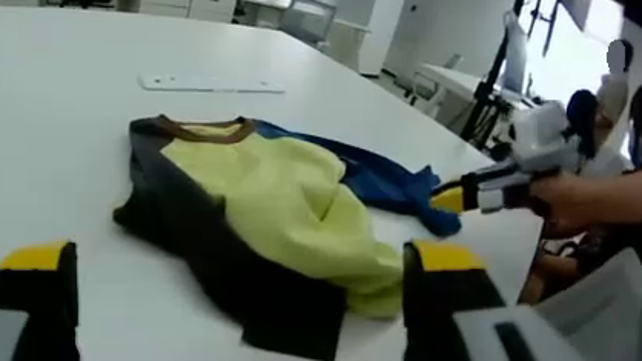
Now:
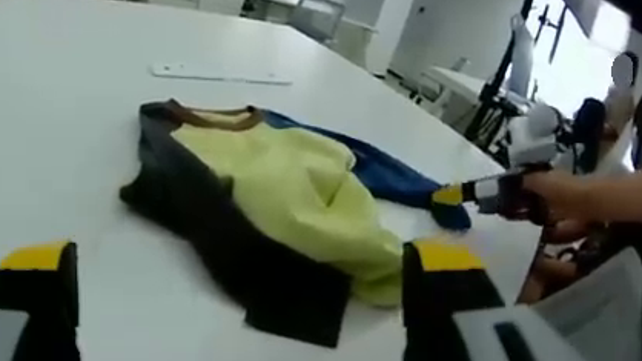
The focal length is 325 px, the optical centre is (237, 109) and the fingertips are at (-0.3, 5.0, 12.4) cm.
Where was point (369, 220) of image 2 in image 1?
[363, 233]
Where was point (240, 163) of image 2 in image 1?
[232, 181]
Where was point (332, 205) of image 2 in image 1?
[325, 219]
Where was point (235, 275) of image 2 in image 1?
[231, 294]
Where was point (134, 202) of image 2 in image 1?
[128, 223]
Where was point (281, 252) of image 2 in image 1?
[276, 271]
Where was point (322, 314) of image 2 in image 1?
[319, 330]
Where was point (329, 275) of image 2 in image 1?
[324, 290]
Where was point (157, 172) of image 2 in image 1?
[147, 192]
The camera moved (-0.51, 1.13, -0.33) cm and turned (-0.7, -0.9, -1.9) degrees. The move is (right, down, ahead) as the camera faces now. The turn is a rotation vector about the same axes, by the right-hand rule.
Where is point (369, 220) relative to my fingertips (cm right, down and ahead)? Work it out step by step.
Match in image 1: (363, 233)
Lens distortion: too large to triangulate
Depth: about 23.7 cm
Right of the camera: about 10.7 cm
Down from the camera: about 9.0 cm
From the fingertips = (right, down, depth) - fingertips = (10.7, 9.0, 23.7) - (-0.3, 5.0, 12.4) = (11.0, 4.0, 11.3) cm
Would the fingertips close on that exact spot? no
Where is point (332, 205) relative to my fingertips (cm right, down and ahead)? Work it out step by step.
Match in image 1: (325, 219)
Lens distortion: too large to triangulate
Depth: about 26.5 cm
Right of the camera: about 8.2 cm
Down from the camera: about 8.3 cm
From the fingertips = (right, down, depth) - fingertips = (8.2, 8.3, 26.5) - (-0.3, 5.0, 12.4) = (8.5, 3.3, 14.1) cm
Would the fingertips close on that exact spot? no
